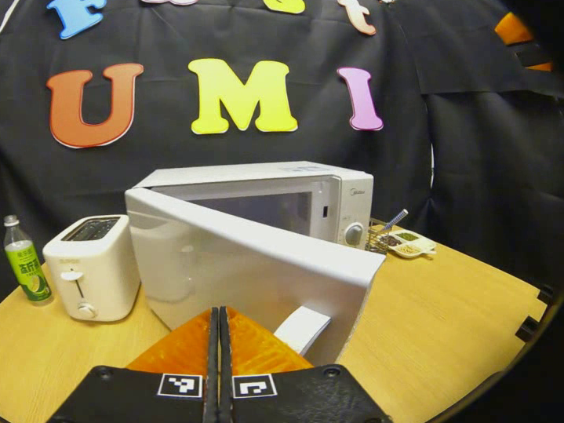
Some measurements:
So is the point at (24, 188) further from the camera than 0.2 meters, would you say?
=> yes
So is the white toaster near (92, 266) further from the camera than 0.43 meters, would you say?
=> no
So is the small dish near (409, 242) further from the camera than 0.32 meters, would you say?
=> yes
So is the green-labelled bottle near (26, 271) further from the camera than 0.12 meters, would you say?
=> yes
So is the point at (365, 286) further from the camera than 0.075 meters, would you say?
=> yes
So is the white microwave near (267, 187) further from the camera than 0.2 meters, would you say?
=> yes
